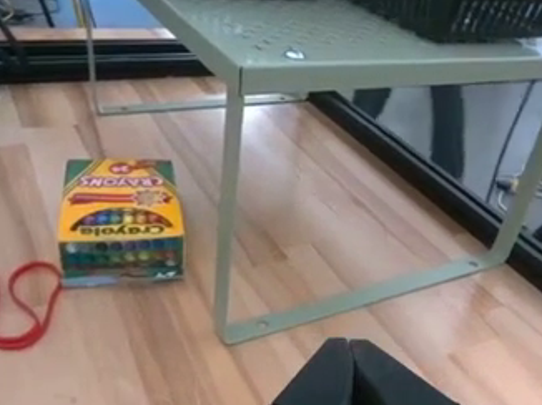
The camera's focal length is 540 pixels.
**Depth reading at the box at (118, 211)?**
Approx. 340 millimeters.

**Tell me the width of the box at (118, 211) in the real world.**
Approx. 72 millimeters.

